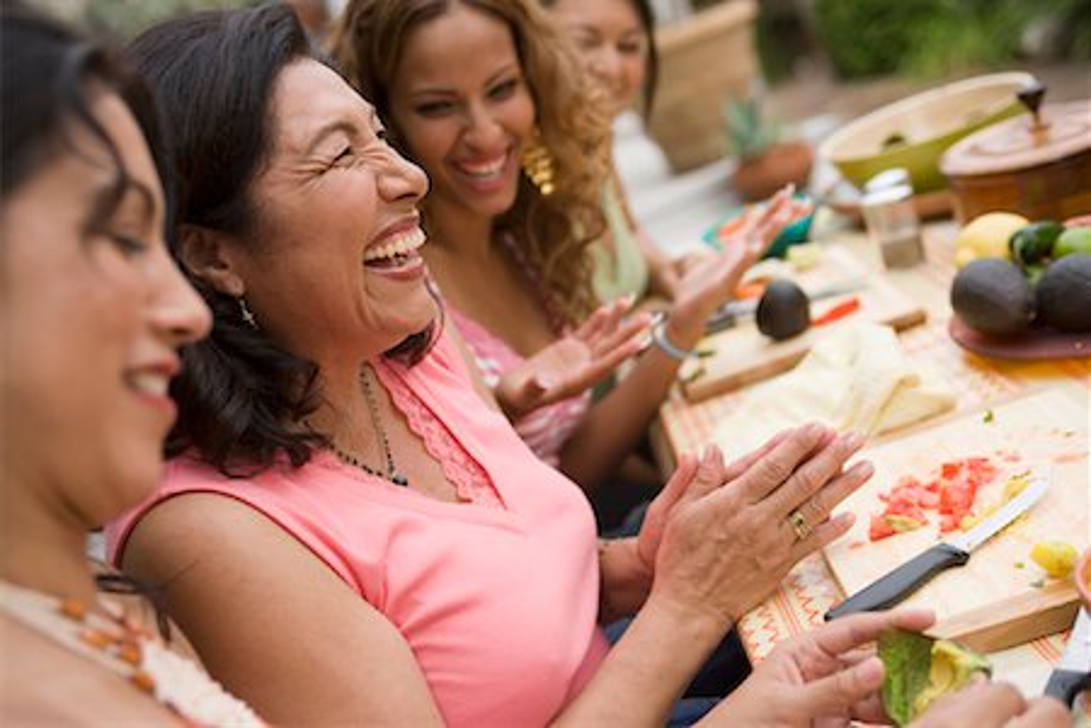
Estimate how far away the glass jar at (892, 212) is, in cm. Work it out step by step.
Edge pixels: (884, 170), (903, 269)
True size across the view ~ 22.6 cm
Size in the image = sqrt((903 - 884)**2 + (269 - 170)**2) = 101 px
Focal length ~ 1190 px
Distance = focal length * true size / size in the image = 1190 * 22.6 / 101 = 266.3 cm
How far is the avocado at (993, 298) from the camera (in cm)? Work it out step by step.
Edge pixels: (949, 297), (1035, 297)
True size across the view ~ 14.5 cm
Size in the image = 1035 - 949 = 86 px
Distance = focal length * true size / size in the image = 1190 * 14.5 / 86 = 200.6 cm
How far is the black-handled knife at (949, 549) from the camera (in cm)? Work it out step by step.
Edge pixels: (826, 620), (1048, 482)
True size across the view ~ 32.5 cm
Size in the image = sqrt((1048 - 826)**2 + (620 - 482)**2) = 261 px
Distance = focal length * true size / size in the image = 1190 * 32.5 / 261 = 148.2 cm
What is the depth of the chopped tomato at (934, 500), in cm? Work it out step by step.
Edge pixels: (870, 522), (997, 475)
True size across the view ~ 18.9 cm
Size in the image = sqrt((997 - 870)**2 + (522 - 475)**2) = 135 px
Distance = focal length * true size / size in the image = 1190 * 18.9 / 135 = 166.6 cm
